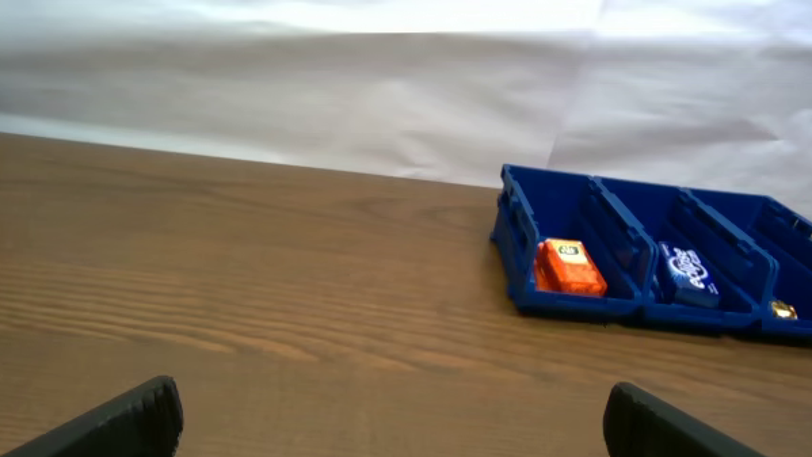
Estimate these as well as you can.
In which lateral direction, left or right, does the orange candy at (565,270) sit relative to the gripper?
Right.
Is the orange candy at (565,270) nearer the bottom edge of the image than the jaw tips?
No.
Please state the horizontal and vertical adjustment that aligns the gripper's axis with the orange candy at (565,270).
Right by 13.8 cm, down by 11.2 cm.
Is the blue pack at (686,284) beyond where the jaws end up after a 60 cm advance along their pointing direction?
No.
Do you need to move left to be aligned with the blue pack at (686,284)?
No.
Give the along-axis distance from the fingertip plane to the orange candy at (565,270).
26.3 cm.
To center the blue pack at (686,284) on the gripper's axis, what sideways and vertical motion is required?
Right by 24.1 cm, down by 12.1 cm.
